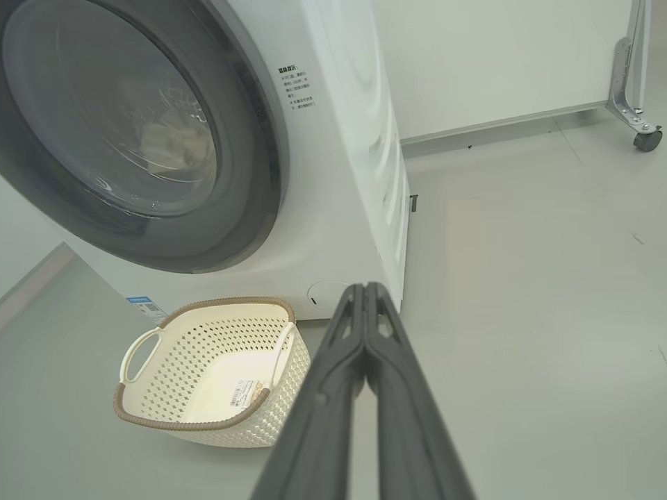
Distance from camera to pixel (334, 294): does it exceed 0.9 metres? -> no
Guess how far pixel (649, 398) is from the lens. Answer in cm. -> 42.1
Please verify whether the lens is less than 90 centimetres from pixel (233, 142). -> yes
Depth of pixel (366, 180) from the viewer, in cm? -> 49.7
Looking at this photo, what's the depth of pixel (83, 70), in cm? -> 49.7
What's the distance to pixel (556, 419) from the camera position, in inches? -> 17.6
